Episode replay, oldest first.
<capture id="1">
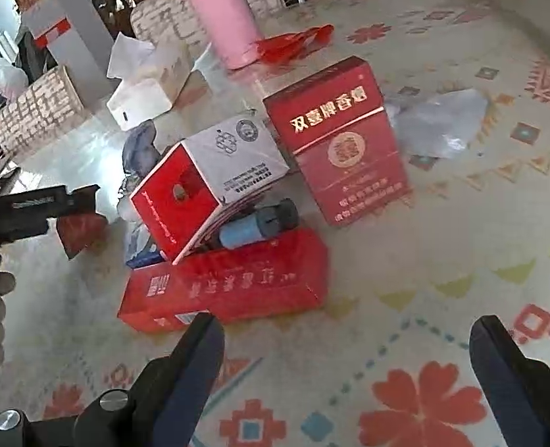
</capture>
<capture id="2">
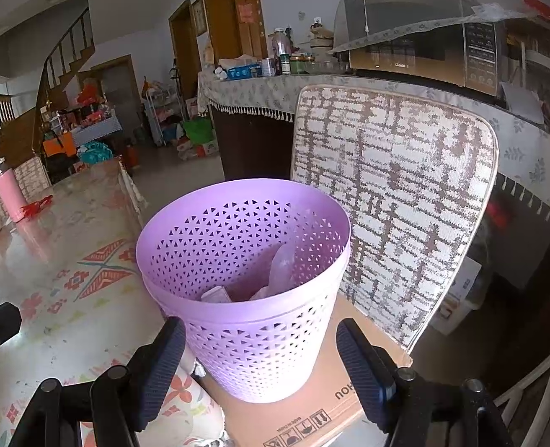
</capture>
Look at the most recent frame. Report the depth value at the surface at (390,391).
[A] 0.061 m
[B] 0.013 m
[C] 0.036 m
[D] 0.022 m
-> A
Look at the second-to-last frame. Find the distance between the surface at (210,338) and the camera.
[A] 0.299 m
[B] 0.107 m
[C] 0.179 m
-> B
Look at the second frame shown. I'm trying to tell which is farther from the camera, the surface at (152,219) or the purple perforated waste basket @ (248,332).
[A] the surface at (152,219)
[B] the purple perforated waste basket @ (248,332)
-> A
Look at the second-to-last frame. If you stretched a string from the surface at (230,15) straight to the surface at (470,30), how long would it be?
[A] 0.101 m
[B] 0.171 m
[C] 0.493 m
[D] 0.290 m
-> D
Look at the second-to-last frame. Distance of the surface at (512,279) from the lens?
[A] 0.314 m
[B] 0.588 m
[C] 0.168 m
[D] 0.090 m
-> C
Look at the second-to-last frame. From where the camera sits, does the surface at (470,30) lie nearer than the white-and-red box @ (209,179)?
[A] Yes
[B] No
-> B
